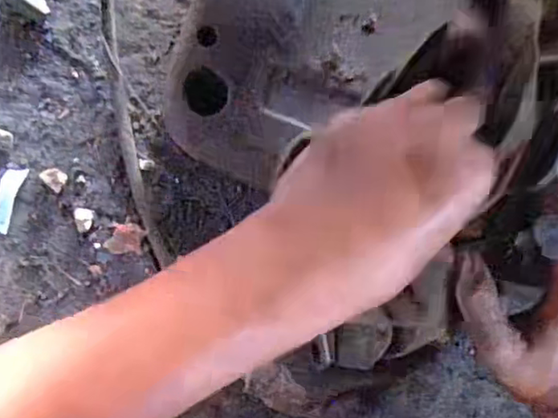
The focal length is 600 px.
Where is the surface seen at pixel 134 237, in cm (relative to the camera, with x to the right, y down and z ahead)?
(-9.8, 1.9, 40.2)

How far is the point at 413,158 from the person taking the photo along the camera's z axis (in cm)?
25.0

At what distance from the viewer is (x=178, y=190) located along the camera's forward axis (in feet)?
1.336

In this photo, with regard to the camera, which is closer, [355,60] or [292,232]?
[292,232]

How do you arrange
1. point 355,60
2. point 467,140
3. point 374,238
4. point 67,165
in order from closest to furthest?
point 374,238, point 467,140, point 355,60, point 67,165

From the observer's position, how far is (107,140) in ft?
1.328

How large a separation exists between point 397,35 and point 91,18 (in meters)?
0.199

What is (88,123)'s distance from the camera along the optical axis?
40.6cm

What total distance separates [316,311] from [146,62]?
0.807 feet

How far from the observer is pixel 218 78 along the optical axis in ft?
1.142

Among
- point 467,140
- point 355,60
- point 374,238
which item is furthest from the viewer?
point 355,60

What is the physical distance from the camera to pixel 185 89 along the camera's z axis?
34.6 centimetres

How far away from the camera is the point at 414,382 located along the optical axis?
1.360 ft

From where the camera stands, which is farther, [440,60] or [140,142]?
[140,142]

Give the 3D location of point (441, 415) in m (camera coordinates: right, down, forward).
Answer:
(0.115, 0.147, 0.419)

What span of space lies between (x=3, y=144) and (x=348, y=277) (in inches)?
10.80

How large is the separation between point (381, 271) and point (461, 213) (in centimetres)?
4.4

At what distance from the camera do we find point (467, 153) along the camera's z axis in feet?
0.859

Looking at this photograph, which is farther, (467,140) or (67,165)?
(67,165)

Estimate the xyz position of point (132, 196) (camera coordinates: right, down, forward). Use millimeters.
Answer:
(-100, -8, 403)

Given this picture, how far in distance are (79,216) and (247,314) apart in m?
0.217

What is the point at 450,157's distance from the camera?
0.256 m

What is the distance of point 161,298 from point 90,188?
20.9cm
